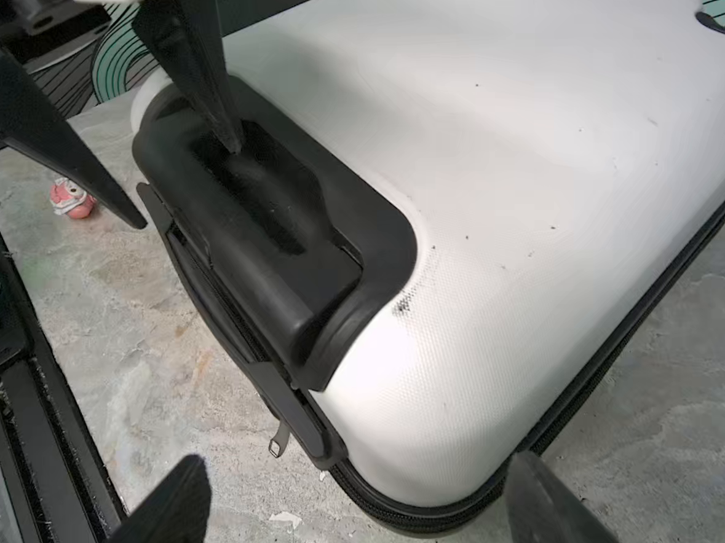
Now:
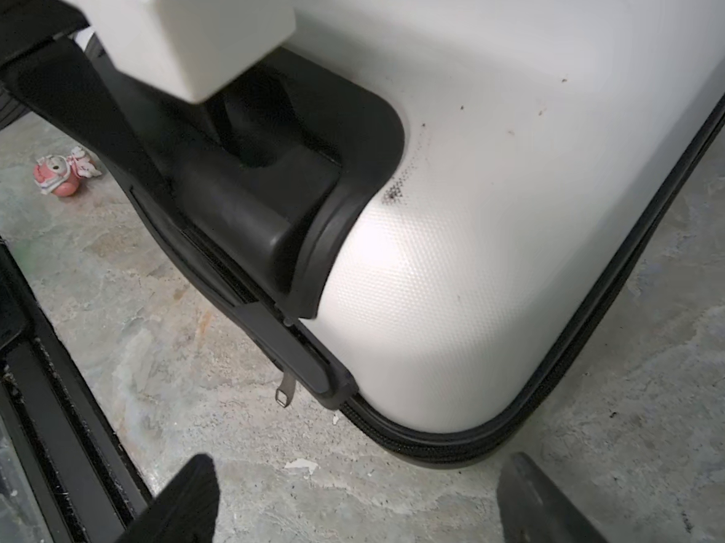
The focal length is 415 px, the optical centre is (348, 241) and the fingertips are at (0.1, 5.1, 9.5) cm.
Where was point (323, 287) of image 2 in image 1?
[334, 370]
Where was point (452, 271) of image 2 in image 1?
[443, 383]
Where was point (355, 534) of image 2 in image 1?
out of view
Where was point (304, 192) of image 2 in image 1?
[328, 287]
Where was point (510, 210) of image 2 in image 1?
[494, 338]
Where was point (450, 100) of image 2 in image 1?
[458, 227]
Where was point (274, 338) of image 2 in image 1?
[280, 398]
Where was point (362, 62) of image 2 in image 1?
[388, 177]
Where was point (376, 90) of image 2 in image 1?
[398, 204]
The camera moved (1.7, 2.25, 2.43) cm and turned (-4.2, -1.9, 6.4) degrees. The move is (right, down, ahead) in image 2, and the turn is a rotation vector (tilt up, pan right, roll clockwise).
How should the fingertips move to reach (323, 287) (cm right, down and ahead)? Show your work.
In image 1: (334, 370)
Lens distortion: small, but non-square pixels can throw off triangulation
Estimated depth ≈ 14.5 cm
Right of the camera = (x − centre x) × depth / focal length = (323 − 348) × 14.5 / 415 = -0.9 cm
Down from the camera = (y − centre y) × depth / focal length = (287 − 241) × 14.5 / 415 = 1.6 cm
Offset = (right, down, depth) − fingertips = (-0.9, 1.6, 14.5) − (0.1, 5.1, 9.5) = (-1.0, -3.5, 5.0) cm
Between the fingers? no
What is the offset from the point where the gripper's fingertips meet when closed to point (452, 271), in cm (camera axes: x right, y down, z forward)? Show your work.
In image 1: (443, 383)
Lens distortion: small, but non-square pixels can throw off triangulation
Estimated depth ≈ 12.9 cm
Right of the camera = (x − centre x) × depth / focal length = (452 − 348) × 12.9 / 415 = 3.2 cm
Down from the camera = (y − centre y) × depth / focal length = (271 − 241) × 12.9 / 415 = 0.9 cm
Offset = (right, down, depth) − fingertips = (3.2, 0.9, 12.9) − (0.1, 5.1, 9.5) = (3.1, -4.2, 3.4) cm
Between the fingers? no
